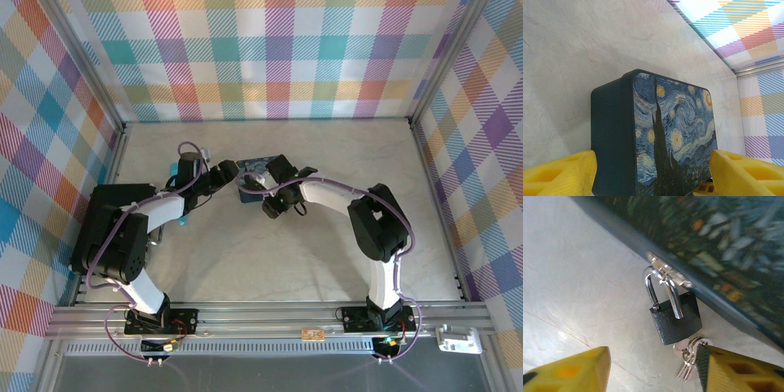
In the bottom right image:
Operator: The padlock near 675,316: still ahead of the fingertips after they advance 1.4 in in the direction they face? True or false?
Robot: False
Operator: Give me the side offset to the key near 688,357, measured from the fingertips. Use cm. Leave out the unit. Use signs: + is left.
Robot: -2.7
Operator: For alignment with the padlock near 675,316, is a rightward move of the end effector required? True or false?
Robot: True
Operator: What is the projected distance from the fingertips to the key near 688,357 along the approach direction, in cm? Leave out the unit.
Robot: 2.4
